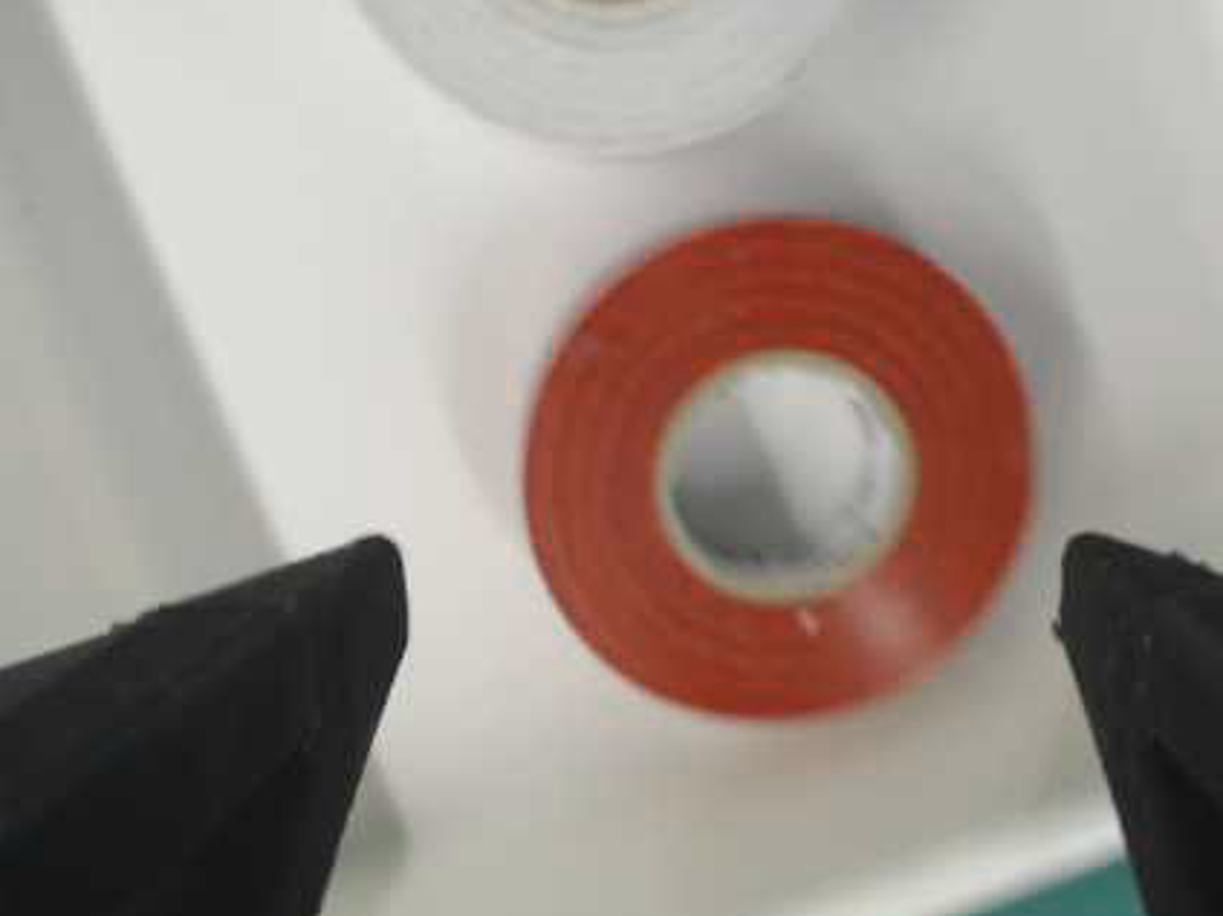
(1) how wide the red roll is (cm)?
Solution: 7.3
